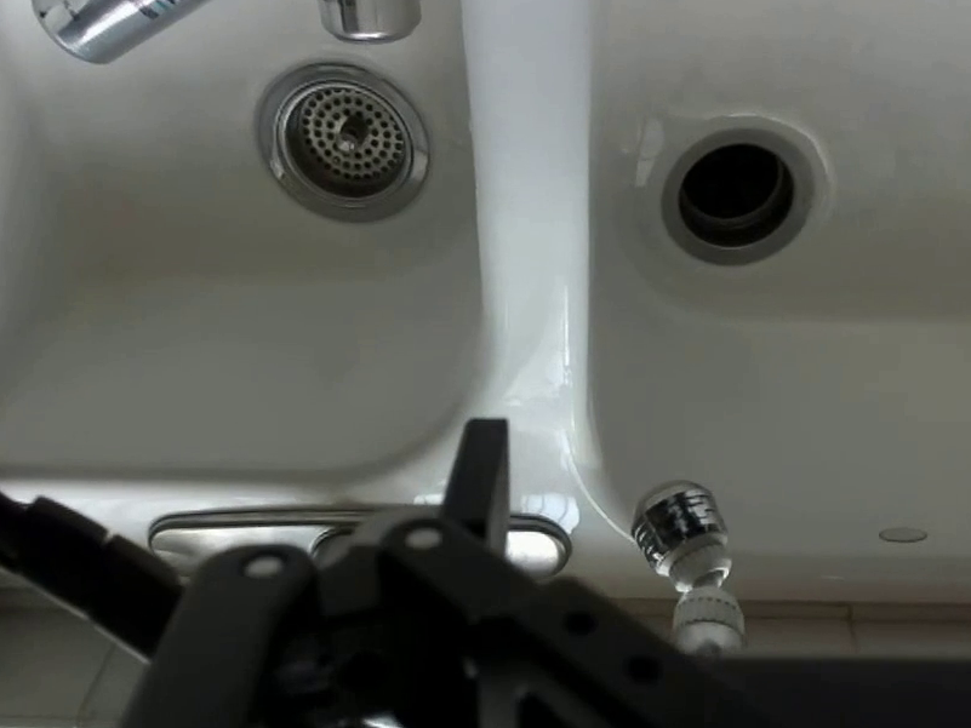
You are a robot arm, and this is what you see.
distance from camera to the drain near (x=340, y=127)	61.3 cm
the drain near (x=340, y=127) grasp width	11.2 cm
